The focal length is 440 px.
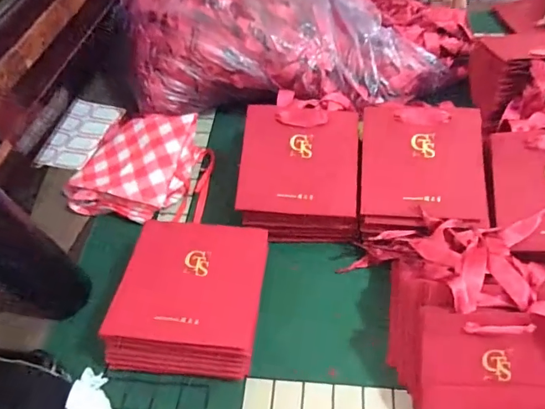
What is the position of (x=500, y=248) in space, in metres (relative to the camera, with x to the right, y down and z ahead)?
(0.239, 0.046, 0.444)

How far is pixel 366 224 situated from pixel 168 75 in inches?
13.99

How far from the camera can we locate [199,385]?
0.462 m

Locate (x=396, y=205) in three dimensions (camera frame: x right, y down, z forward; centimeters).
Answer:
(14.2, 0.2, 49.5)

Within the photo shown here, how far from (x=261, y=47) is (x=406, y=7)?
27.3cm

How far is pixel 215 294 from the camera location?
46.6 centimetres

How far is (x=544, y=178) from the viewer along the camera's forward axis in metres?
0.485

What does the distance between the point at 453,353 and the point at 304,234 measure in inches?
8.30

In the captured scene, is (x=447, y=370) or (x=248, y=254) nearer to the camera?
(x=447, y=370)

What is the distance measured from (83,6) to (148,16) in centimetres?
8.1

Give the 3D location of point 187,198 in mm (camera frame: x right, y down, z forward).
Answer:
(-115, -9, 608)

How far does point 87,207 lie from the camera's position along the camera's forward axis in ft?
1.981

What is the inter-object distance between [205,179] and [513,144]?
399 mm

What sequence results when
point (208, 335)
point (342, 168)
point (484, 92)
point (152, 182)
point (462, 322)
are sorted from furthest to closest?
point (484, 92) → point (152, 182) → point (342, 168) → point (208, 335) → point (462, 322)

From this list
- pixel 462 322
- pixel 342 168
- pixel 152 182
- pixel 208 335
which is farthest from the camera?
pixel 152 182

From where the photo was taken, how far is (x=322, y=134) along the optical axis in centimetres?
53.7

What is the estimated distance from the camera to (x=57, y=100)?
58.1cm

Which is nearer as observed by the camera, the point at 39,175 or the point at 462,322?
the point at 462,322

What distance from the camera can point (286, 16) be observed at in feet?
2.009

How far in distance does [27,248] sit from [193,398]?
24.2 centimetres

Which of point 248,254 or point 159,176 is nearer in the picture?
point 248,254

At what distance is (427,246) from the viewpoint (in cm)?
46.4

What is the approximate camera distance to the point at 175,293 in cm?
45.3
